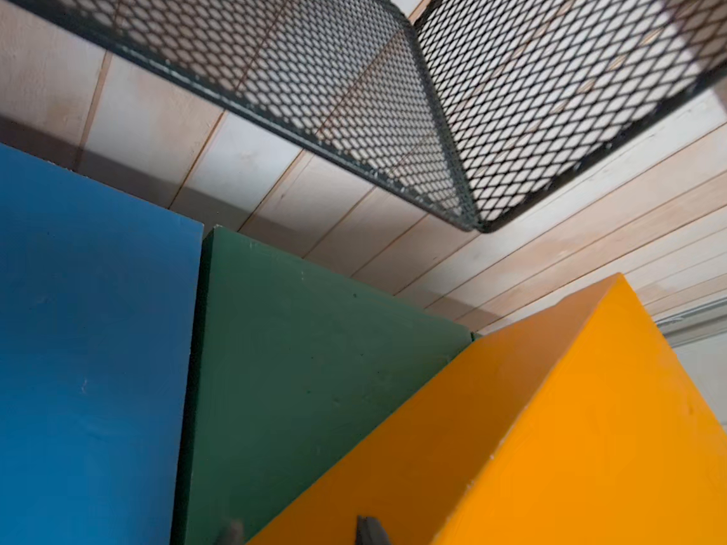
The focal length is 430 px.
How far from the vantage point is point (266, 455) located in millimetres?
212

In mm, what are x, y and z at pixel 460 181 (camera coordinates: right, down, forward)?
(33, -30, 160)

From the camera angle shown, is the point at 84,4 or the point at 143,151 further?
the point at 143,151

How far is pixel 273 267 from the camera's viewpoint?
0.271 meters

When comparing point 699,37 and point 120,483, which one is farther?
point 120,483

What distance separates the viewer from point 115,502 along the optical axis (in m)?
0.156

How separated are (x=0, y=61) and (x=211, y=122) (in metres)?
0.118

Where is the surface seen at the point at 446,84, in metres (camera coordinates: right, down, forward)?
(0.031, -0.070, 0.181)

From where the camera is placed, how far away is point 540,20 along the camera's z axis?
155mm

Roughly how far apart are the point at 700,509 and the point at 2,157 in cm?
36.2

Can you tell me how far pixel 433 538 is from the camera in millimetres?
123

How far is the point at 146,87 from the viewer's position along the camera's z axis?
24.8 cm

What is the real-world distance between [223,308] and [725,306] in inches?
29.91

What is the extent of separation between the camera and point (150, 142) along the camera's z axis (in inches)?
11.02

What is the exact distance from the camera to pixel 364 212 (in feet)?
1.303

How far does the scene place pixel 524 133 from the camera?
14.9cm

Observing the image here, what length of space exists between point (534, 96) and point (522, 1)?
0.036 m

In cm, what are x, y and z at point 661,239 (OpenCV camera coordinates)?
(32.7, -3.2, 53.7)

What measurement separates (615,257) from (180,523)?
21.69 inches

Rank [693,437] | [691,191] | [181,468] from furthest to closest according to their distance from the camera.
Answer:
[691,191], [693,437], [181,468]

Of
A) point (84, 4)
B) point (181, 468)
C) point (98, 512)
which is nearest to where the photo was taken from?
point (84, 4)

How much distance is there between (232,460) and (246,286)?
94mm
